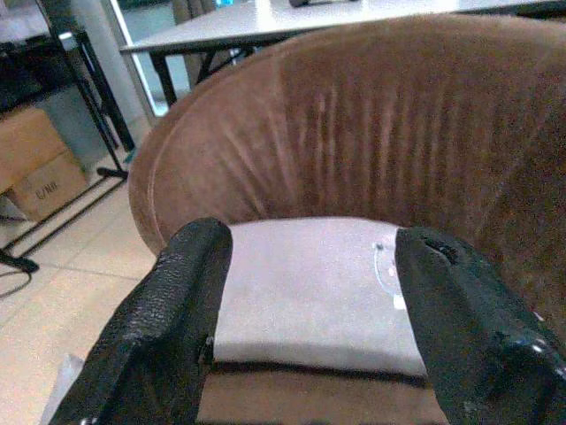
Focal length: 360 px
Prompt: Which has more distance from the camera: the surface at (x=279, y=341) or the surface at (x=216, y=215)?
Response: The surface at (x=216, y=215)

Prompt: Which has more distance from the camera: the surface at (x=170, y=286) or the surface at (x=307, y=328)?
Response: The surface at (x=307, y=328)

Prompt: Which has more distance from the camera: the surface at (x=506, y=261) or the surface at (x=236, y=351)?
Response: The surface at (x=506, y=261)

Prompt: How far into the scene is the surface at (x=538, y=131), counting from the camera?
Response: 47.1 cm

Prompt: How far is the surface at (x=236, y=351) from the surface at (x=279, y=341)?
Response: 5.8 cm

Prompt: What is the Euclidean distance between the surface at (x=506, y=261) and the surface at (x=216, y=215)?
Response: 48.2 cm

Prompt: Estimate the distance that separates the surface at (x=538, y=131) and the surface at (x=307, y=328).
Response: 39.3 cm

